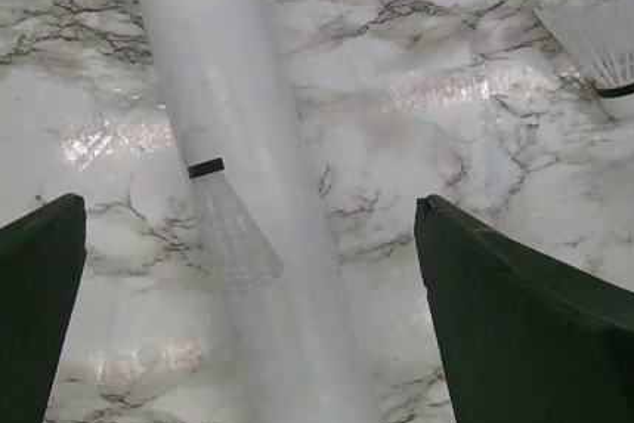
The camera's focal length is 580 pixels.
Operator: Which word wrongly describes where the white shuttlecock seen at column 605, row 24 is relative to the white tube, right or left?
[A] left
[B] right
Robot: [A] left
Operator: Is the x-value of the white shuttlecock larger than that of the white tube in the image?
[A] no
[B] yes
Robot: [B] yes
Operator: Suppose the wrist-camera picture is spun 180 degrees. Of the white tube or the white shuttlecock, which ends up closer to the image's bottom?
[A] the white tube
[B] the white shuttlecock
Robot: [B] the white shuttlecock
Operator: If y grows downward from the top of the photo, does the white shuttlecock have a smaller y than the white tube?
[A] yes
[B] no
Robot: [A] yes
